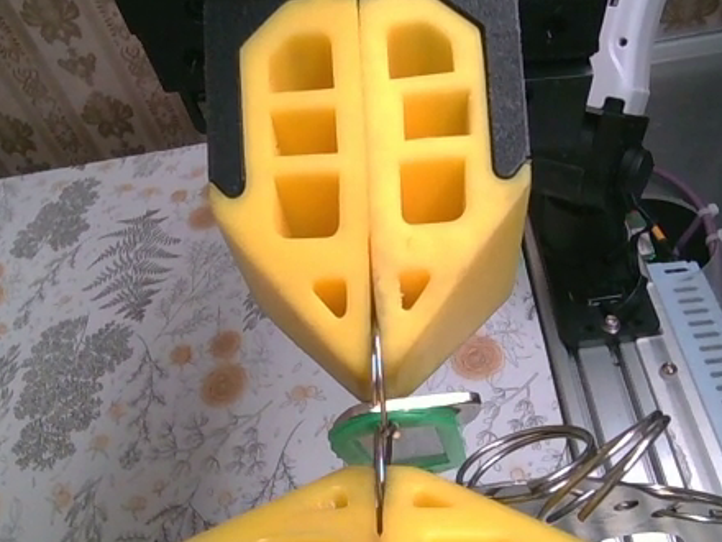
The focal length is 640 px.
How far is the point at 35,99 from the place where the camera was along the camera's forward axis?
796 millimetres

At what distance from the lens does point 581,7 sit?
13.5 centimetres

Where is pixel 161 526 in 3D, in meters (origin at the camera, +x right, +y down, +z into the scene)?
(-0.139, 0.178, 0.447)

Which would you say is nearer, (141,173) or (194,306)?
(194,306)

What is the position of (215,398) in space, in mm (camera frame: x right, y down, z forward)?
(-115, 101, 511)

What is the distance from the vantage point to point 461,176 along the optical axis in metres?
0.100

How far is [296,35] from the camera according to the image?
0.340 feet

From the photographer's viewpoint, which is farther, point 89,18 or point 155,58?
point 89,18

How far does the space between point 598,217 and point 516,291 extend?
0.094 metres

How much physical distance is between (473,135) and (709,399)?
1.349ft

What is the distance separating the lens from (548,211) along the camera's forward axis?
477mm

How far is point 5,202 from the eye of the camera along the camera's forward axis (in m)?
0.764

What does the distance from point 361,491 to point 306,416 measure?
0.412 metres

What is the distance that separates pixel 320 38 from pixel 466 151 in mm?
31

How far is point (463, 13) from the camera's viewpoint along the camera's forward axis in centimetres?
10.3

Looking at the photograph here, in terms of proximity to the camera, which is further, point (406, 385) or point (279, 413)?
point (279, 413)

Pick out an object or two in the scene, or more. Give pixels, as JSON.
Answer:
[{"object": "keyring", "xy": [376, 391]}]

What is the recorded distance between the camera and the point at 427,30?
103 mm
